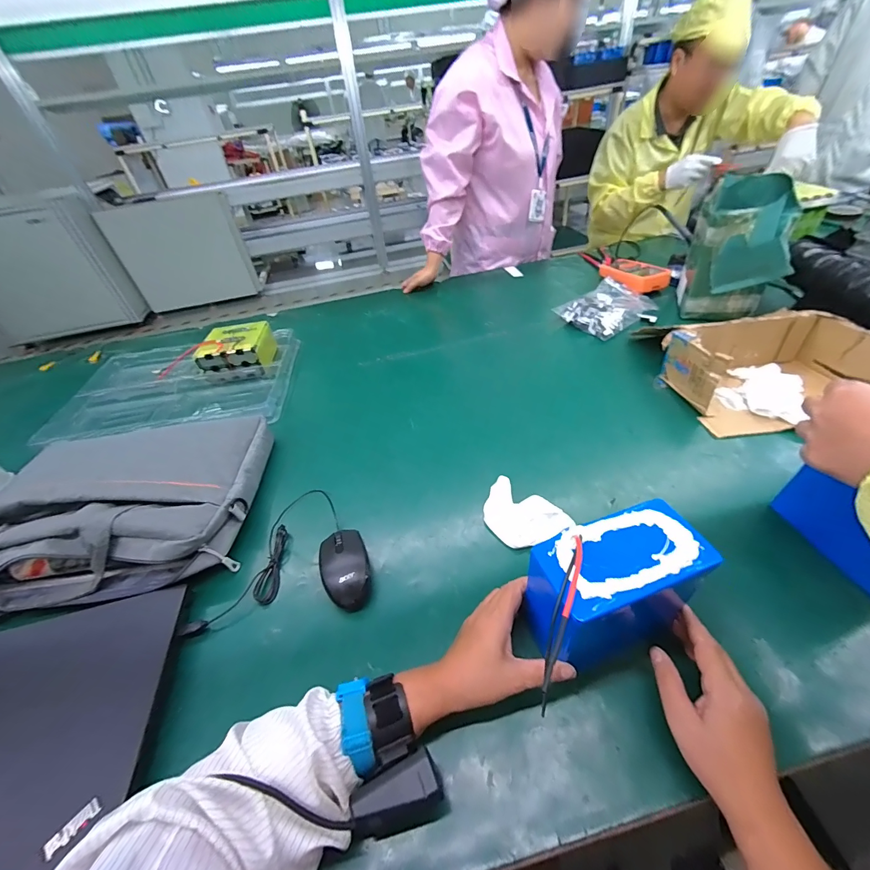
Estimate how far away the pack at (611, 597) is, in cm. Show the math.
Opposite edges: (534, 637), (711, 545)
Physical span: about 19.1 cm
Apparent span = sqrt((711 - 534)^2 + (637 - 545)^2) = 199 px
Focal length: about 380 px
Depth = focal length * physical span / apparent span = 380 * 19.1 / 199 = 36.5 cm
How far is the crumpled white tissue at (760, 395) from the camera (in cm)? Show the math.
Opposite edges: (715, 390), (807, 416)
Physical span: about 16.9 cm
Apparent span = sqrt((807 - 715)^2 + (416 - 390)^2) = 96 px
Depth = focal length * physical span / apparent span = 380 * 16.9 / 96 = 66.9 cm
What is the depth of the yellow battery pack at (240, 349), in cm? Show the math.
Opposite edges: (193, 354), (277, 345)
Physical span: about 20.6 cm
Apparent span = sqrt((277 - 193)^2 + (354 - 345)^2) = 84 px
Depth = focal length * physical span / apparent span = 380 * 20.6 / 84 = 93.2 cm
